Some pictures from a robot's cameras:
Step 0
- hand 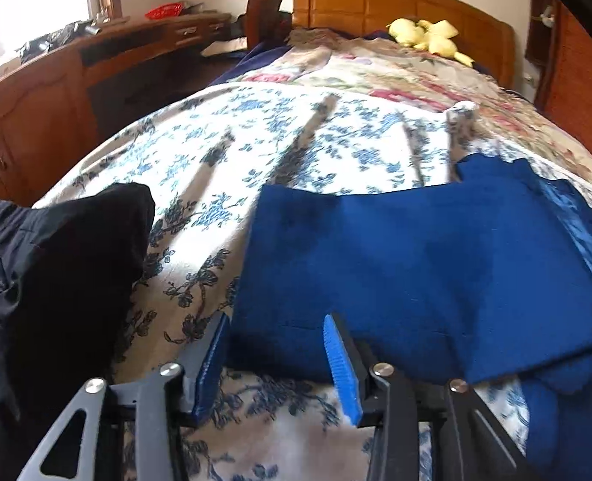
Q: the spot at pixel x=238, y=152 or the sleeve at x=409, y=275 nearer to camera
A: the sleeve at x=409, y=275
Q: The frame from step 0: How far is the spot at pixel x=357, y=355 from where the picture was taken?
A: 8.4 centimetres
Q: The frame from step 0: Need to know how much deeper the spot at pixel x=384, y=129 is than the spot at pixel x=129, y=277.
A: 17.6 centimetres
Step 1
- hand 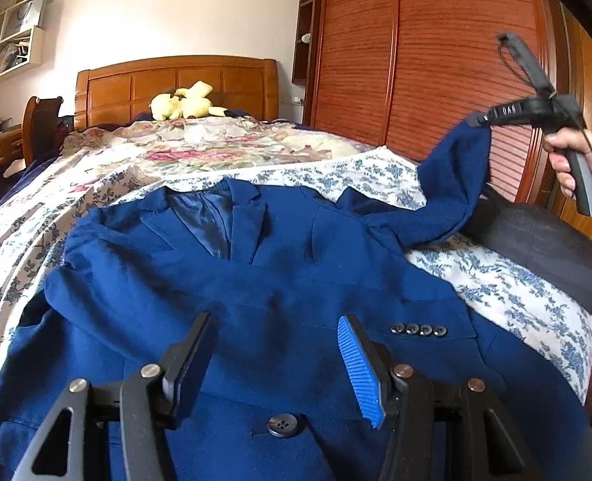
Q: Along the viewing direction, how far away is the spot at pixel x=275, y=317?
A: 22.0 centimetres
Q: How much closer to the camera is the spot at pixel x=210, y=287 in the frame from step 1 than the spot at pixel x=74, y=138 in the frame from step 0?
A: 29.6 centimetres
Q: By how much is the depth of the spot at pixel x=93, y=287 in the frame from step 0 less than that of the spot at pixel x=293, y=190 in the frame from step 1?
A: 38.5 centimetres
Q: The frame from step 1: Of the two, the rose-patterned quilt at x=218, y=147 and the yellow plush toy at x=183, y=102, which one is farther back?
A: the yellow plush toy
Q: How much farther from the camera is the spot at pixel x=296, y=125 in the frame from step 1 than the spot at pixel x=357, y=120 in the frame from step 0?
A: 118.3 centimetres
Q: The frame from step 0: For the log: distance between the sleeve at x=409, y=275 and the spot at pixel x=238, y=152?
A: 19.7 centimetres
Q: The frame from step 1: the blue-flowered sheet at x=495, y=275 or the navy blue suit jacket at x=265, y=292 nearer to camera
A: the navy blue suit jacket
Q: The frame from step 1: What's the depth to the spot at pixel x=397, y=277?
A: 29.0 centimetres
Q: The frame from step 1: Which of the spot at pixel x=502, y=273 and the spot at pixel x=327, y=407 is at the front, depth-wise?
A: the spot at pixel x=327, y=407
